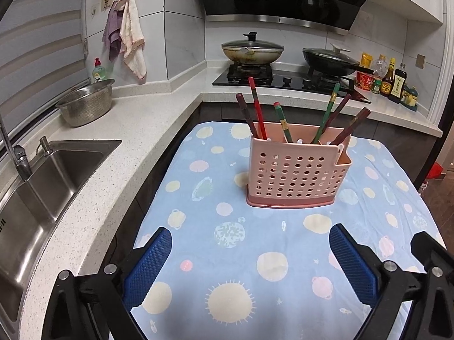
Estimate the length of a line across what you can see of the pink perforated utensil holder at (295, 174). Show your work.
Physical span ≈ 15.7 cm
Edges: (296, 208), (302, 124)
Span in pixels = sqrt((302 - 296)^2 + (208 - 124)^2) = 84 px
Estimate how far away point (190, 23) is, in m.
0.760
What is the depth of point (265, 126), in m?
0.323
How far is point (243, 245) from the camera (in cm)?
29.5
